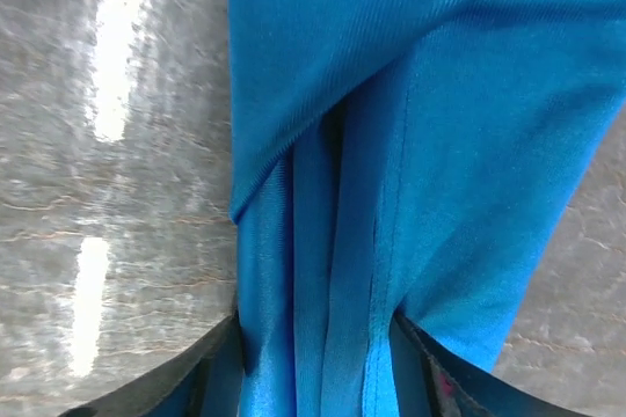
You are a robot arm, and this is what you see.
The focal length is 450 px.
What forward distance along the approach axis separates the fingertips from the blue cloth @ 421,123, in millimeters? about 18 mm
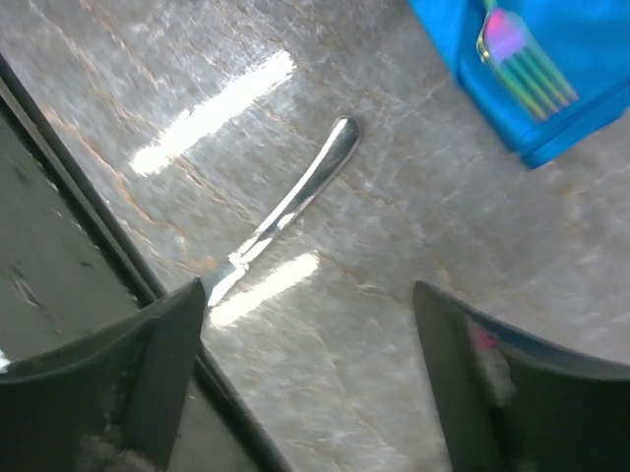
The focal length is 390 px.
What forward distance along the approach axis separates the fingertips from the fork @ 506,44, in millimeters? about 126 mm
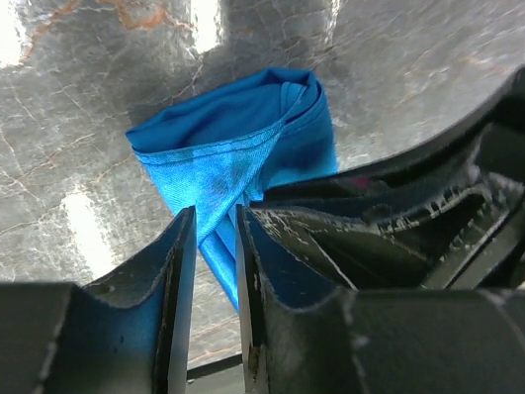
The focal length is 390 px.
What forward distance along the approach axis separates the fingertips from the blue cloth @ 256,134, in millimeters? about 25 mm
